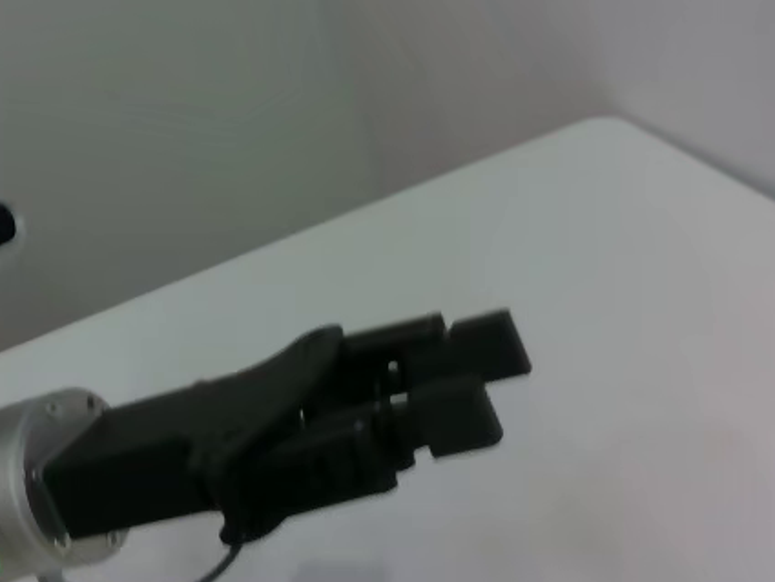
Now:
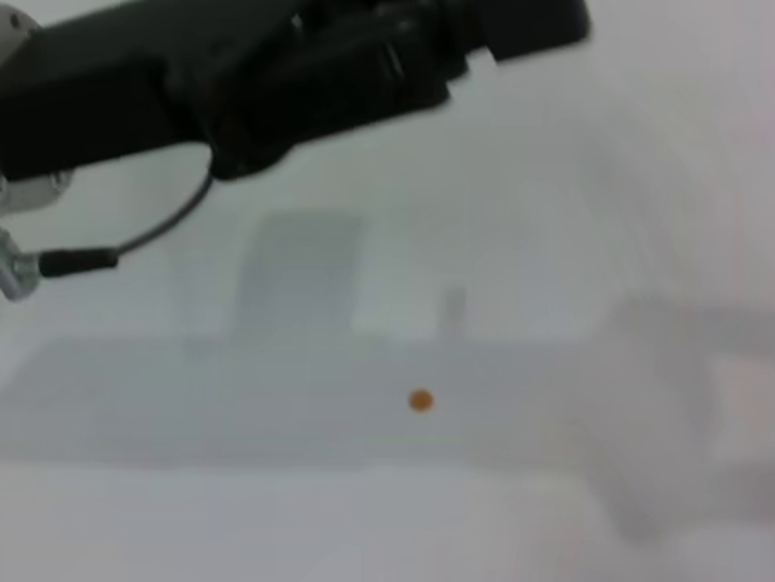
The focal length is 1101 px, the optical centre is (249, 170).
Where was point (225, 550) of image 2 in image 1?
out of view
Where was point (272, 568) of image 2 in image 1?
out of view
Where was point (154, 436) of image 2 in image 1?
out of view
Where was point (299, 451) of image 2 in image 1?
out of view
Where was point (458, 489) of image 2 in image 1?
out of view
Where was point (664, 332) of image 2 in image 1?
out of view
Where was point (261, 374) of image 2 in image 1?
out of view
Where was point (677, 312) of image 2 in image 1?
out of view
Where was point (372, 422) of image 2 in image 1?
out of view
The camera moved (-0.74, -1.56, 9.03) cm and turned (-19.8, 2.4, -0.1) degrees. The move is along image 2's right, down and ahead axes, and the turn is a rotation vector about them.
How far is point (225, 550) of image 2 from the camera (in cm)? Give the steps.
In image 1: out of view, so can't triangulate
Depth ≈ 36.3 cm
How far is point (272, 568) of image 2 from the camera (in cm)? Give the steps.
In image 1: out of view, so can't triangulate
Depth ≈ 35.4 cm
